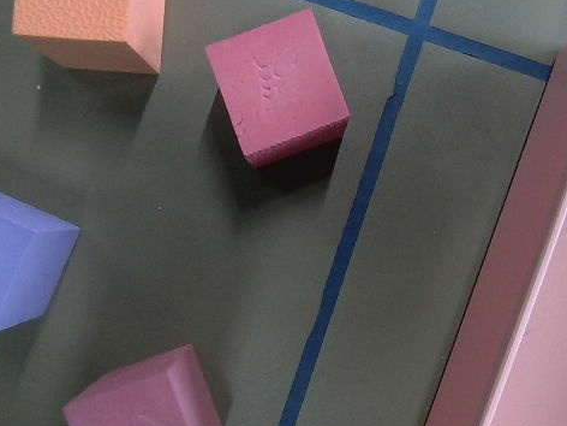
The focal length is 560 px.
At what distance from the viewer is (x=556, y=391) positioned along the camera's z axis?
13.37 inches

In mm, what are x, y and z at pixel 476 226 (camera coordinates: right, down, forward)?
(122, 9, 344)

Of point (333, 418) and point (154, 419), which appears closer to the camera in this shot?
point (154, 419)

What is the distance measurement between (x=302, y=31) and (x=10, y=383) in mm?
279

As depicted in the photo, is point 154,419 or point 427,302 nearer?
point 154,419

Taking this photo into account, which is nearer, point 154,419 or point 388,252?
point 154,419

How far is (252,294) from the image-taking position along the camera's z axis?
1.151 ft

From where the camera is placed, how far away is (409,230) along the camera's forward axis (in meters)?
0.346

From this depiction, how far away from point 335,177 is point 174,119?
107 millimetres

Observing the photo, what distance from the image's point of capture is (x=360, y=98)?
34.9 cm

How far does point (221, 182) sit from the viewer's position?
1.157 feet

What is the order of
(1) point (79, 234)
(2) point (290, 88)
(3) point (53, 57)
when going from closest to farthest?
(2) point (290, 88)
(3) point (53, 57)
(1) point (79, 234)

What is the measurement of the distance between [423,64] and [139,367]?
0.254 metres

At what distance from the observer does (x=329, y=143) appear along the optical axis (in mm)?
349

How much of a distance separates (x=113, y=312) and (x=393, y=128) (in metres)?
0.210

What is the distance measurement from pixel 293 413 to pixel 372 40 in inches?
9.45

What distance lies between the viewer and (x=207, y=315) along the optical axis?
0.352 metres

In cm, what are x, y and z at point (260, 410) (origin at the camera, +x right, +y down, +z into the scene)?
(-1.5, 12.5, 35.0)

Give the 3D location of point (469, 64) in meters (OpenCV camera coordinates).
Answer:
(0.117, -0.094, 0.345)

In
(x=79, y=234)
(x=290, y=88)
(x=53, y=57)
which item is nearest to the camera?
(x=290, y=88)

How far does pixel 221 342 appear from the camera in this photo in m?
0.352

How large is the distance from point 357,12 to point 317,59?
0.078 m

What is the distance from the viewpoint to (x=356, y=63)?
34.9cm
